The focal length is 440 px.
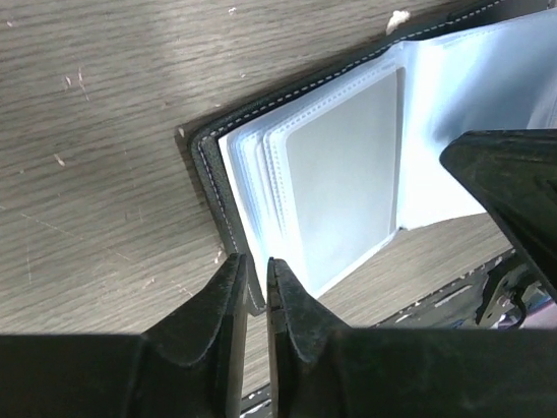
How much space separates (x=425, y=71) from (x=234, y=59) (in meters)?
0.073

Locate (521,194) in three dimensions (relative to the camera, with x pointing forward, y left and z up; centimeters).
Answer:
(16.3, -8.9, 0.5)

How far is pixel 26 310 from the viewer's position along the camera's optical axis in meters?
0.136

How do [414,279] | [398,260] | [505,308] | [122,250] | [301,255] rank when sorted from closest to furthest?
[122,250]
[301,255]
[398,260]
[414,279]
[505,308]

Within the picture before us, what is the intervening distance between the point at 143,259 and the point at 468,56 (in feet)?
0.446

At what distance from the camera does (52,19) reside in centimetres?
9.6

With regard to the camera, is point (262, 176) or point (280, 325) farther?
point (262, 176)

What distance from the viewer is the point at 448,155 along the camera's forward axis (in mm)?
176

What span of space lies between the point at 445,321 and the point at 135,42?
319mm

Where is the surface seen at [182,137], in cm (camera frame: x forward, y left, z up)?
(13.1, 2.9, 2.1)

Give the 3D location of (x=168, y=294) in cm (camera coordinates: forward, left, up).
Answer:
(16.6, 4.2, -3.3)

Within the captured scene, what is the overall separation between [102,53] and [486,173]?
139 mm

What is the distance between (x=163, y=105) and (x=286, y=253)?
73 millimetres

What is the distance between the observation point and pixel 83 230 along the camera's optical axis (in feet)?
0.429

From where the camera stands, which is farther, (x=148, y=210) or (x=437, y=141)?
(x=437, y=141)

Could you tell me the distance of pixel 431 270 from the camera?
282 millimetres

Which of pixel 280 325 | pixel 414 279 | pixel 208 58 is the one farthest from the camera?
pixel 414 279

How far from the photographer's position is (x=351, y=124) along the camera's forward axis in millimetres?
150

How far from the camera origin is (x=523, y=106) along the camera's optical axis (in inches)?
7.24

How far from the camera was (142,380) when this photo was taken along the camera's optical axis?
1.45 inches

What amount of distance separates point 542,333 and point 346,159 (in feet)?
0.409

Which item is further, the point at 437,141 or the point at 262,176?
the point at 437,141

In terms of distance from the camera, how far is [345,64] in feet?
0.472
